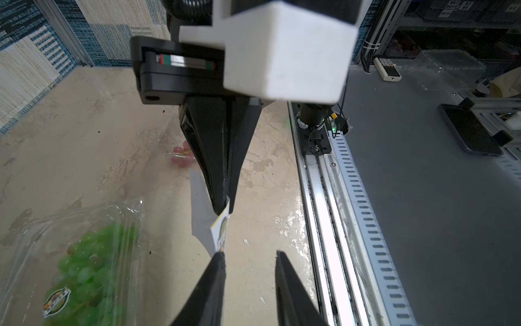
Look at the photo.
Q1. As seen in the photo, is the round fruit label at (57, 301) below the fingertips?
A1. yes

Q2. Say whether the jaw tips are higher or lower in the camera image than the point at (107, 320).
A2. higher

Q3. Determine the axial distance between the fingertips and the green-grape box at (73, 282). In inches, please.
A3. around 3.1 inches

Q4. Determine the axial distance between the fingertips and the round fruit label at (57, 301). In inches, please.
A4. around 1.8 inches

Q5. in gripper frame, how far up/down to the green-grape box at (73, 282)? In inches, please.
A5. 5.9 inches down

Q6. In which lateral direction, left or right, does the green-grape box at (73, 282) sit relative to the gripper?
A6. left

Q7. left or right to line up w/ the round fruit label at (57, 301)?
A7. left

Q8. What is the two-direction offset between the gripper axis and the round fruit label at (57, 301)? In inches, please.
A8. 8.1 inches left / 5.0 inches down

